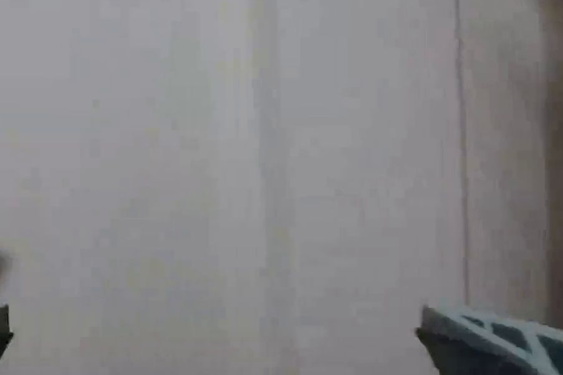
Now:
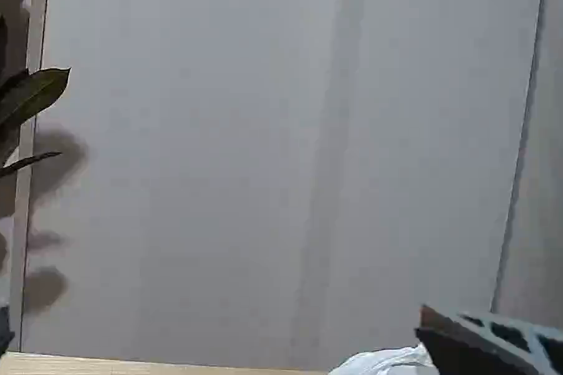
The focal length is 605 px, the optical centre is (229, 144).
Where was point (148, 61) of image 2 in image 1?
[61, 150]
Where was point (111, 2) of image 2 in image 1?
[10, 92]
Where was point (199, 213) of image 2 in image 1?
[145, 303]
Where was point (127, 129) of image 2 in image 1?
[50, 226]
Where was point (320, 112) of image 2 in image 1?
[254, 171]
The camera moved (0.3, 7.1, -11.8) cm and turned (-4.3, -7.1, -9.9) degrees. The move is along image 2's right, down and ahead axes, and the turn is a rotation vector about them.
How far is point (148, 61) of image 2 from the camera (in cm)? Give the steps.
In image 1: (61, 150)
Lens distortion: small
With the camera's turn undone = (61, 150) rotated by (4.3, 7.1, 9.9) degrees = (144, 83)
Disparity in y = 83 - 61 = 22 px
Pixels from centre = 83 - 144 = -61 px
Depth = (focal length * move down - pixels from centre * move ahead) / disparity = (605 * 7.1 - (-61) * (-11.8)) / 22 = (4295.5 - 719.8) / 22 = 3575.7 / 22 = 162.5 cm
